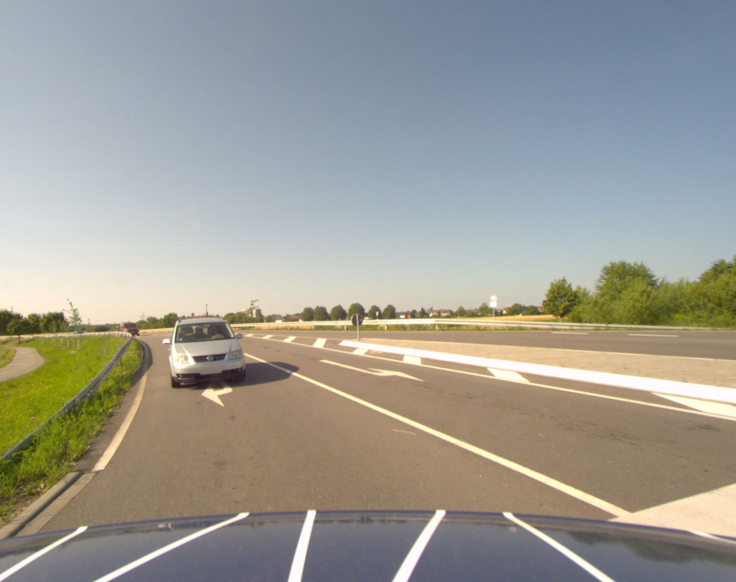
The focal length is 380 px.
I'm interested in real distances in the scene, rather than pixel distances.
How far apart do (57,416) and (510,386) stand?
8229 mm

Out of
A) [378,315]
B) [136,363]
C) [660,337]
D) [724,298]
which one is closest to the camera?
[136,363]

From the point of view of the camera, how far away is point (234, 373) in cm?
823

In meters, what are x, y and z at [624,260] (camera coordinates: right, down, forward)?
(38.25, -4.35, 65.67)

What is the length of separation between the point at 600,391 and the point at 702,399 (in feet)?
4.52

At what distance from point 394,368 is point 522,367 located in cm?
321

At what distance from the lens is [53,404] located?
695 centimetres

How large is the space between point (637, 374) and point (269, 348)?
557 inches

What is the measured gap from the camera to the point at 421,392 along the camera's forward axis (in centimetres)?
766

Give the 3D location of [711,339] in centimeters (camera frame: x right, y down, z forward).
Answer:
(1207, 181, 1568)

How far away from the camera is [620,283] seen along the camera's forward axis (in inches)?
2504

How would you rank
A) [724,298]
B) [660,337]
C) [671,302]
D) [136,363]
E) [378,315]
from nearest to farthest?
[136,363] < [660,337] < [378,315] < [724,298] < [671,302]

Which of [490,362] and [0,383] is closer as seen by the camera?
[490,362]

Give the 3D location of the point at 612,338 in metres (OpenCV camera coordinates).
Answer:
(9.42, 1.96, 16.64)

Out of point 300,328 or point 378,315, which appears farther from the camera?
point 300,328

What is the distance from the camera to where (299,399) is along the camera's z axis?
24.0 ft

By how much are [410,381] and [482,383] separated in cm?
151

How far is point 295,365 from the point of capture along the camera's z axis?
1224cm

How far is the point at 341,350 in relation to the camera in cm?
1608

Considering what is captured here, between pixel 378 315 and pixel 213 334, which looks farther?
pixel 378 315

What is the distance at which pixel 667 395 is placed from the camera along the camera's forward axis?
6757mm

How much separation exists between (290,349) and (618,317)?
2571cm

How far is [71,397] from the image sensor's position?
289 inches
